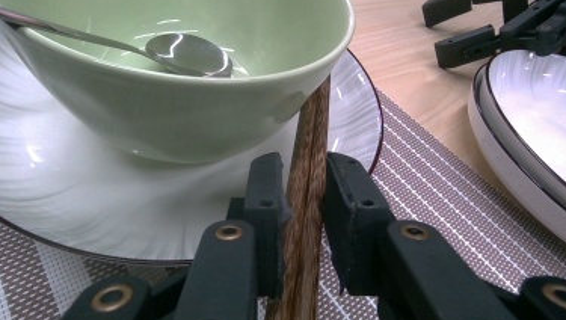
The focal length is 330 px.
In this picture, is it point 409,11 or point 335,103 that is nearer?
point 335,103

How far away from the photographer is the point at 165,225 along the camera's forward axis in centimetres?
12.3

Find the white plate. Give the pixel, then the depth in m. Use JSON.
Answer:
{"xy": [65, 198], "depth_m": 0.118}

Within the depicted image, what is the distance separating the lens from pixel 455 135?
218 mm

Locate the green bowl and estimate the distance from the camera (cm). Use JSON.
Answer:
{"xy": [178, 92], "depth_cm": 8.0}

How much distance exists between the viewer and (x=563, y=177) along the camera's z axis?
0.207m

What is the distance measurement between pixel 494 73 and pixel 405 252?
0.669ft

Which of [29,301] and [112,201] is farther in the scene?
[112,201]

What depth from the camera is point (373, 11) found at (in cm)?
31.5

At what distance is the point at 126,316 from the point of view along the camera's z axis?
50 millimetres

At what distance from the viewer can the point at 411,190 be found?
0.176 m

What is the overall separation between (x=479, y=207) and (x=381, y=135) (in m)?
0.081

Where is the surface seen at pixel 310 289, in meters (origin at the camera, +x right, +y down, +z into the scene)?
(0.007, 0.031, 0.079)

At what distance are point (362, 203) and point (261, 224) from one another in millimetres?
24

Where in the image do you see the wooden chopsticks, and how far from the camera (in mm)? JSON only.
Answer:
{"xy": [307, 166], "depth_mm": 100}

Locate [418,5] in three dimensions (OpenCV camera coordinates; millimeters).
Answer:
(145, -166, 353)

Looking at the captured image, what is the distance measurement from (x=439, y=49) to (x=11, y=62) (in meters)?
0.276

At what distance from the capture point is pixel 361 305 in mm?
130

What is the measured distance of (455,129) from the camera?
8.76 inches

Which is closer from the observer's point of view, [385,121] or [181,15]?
[181,15]
